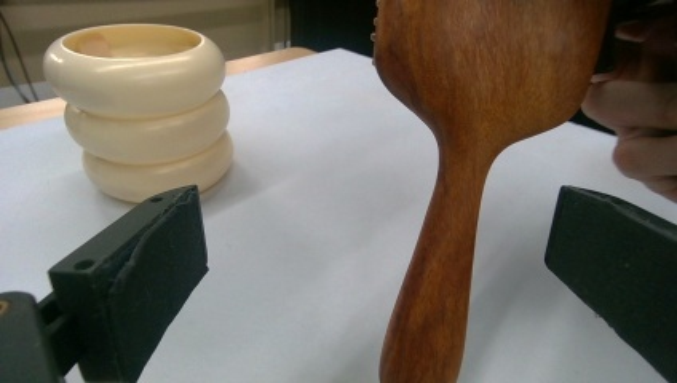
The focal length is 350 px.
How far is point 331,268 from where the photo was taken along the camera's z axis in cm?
21.4

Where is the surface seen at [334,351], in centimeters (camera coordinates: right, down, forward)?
(-0.2, 8.0, 17.3)

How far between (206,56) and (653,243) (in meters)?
0.233

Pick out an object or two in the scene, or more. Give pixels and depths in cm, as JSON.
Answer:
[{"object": "brush", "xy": [470, 144], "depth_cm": 8.8}]

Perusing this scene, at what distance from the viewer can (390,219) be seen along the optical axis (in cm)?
25.6

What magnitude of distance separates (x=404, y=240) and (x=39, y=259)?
0.736 ft

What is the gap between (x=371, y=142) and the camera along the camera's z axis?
344 millimetres

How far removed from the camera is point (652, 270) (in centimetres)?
6.8

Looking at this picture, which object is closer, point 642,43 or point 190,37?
point 642,43

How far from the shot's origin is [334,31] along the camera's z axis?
1.263 m

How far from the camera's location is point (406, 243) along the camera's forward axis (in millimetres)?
237

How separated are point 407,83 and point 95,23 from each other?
157.7cm

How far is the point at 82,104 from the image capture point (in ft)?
0.648

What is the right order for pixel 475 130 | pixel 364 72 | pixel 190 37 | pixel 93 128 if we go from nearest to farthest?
pixel 475 130 < pixel 93 128 < pixel 190 37 < pixel 364 72

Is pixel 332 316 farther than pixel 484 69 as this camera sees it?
Yes

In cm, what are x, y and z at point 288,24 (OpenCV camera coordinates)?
(-25.5, -84.4, 174.3)

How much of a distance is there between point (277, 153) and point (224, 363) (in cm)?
19.0

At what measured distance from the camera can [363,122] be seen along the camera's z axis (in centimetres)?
37.8
